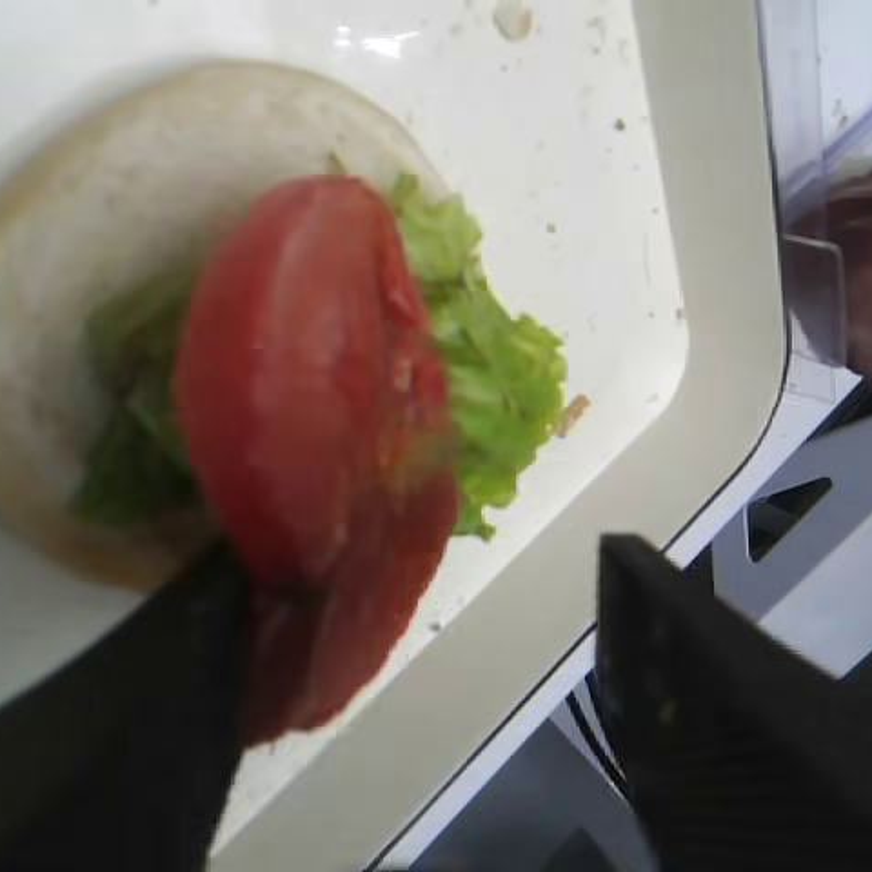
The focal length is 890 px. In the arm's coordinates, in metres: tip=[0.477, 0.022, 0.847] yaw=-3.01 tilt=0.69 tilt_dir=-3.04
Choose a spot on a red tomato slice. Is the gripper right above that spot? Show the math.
Red tomato slice: at (304, 380)
Spot straight below the gripper: (227, 456)
Offset right in the image ≈ -0.017 m (as if seen from straight overhead; perspective puts the point's pixel right of the landing spot)
Offset up in the image ≈ 0.037 m
Image right, in the arm's axes = (cos(yaw), sin(yaw)) = (cos(-3.01), sin(-3.01)) = (-0.991, -0.131)
Image up, in the arm's axes = (-sin(yaw), cos(yaw)) = (0.131, -0.991)
Move = offset right * image right + offset up * image up = -0.017 * (-0.991, -0.131) + 0.037 * (0.131, -0.991) = (0.022, -0.034) m
Target = tip + move = (0.477, 0.022) + (0.022, -0.034) = (0.499, -0.012) m
Distance to move = sqrt(0.022^2 + (-0.034)^2) = 0.040 m
Lined up (within 0.02 m)? 0.040 >= 0.02, so no
